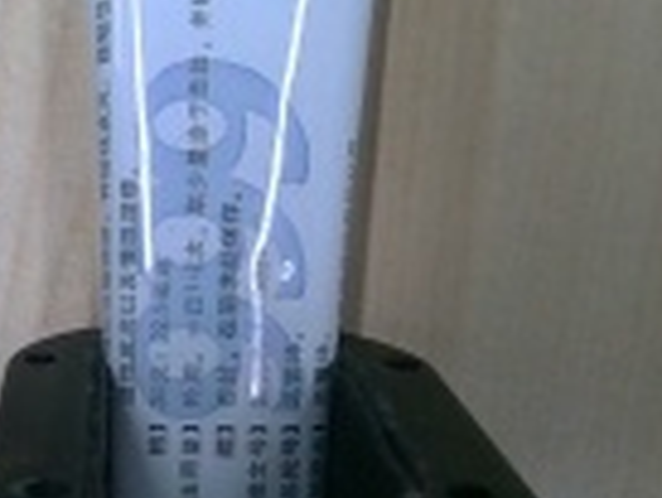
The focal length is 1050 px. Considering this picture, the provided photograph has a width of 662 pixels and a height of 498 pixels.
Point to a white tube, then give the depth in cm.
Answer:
(239, 239), 8.3 cm

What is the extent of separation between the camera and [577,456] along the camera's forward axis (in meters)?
0.122

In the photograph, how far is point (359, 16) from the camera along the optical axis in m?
0.085

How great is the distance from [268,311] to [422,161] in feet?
0.123

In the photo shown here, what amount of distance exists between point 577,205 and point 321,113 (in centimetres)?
4.4

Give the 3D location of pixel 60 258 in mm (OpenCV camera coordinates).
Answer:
(-29, 1, 110)

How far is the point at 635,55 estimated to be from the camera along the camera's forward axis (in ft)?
0.389

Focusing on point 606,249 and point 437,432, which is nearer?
point 437,432

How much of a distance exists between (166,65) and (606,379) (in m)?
0.064

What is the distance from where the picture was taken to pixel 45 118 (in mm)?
109

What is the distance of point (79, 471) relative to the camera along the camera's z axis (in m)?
0.072

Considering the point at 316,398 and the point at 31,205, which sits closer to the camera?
the point at 316,398

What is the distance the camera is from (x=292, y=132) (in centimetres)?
8.3

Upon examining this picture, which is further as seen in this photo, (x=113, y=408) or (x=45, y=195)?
(x=45, y=195)

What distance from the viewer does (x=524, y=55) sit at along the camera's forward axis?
0.384ft

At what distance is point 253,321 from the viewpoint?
84 mm

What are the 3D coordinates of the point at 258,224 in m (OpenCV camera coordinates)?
(-0.006, -0.002, 0.083)

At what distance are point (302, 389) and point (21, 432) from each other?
0.91 inches
